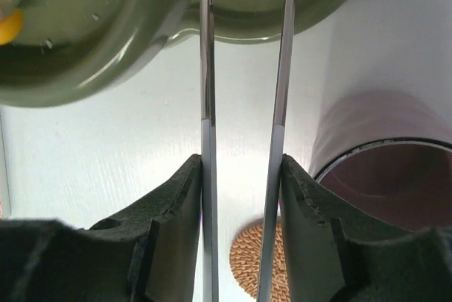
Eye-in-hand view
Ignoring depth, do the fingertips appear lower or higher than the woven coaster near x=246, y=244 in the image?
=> The fingertips are higher in the image.
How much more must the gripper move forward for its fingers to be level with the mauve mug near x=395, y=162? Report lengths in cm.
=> The mauve mug near x=395, y=162 is 3.6cm ahead.
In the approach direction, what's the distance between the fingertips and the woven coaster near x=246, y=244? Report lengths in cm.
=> 1.3cm in the pointing direction.
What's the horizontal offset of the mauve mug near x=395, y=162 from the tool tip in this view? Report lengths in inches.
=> About 4.1in right.
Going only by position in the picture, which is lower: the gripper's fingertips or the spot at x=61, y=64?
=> In the picture, the gripper's fingertips appear lower than the spot at x=61, y=64.
